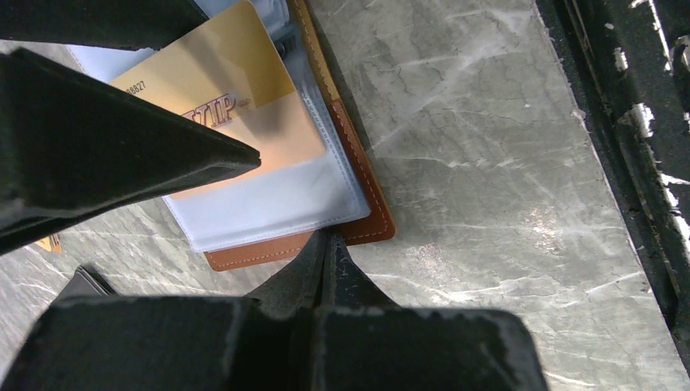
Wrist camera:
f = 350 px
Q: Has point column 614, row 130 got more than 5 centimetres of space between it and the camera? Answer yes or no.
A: yes
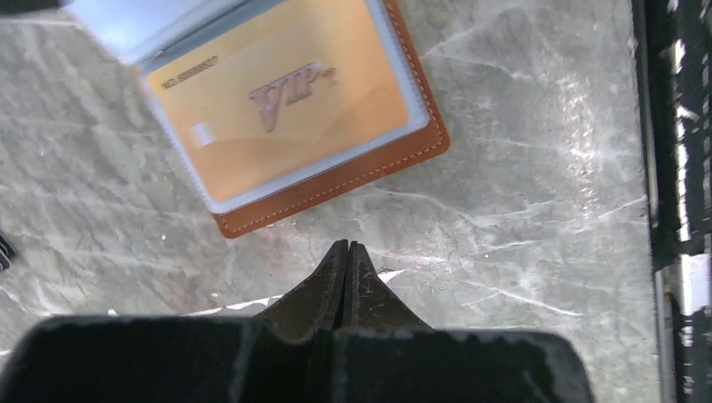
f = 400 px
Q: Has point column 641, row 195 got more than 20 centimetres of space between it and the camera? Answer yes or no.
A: no
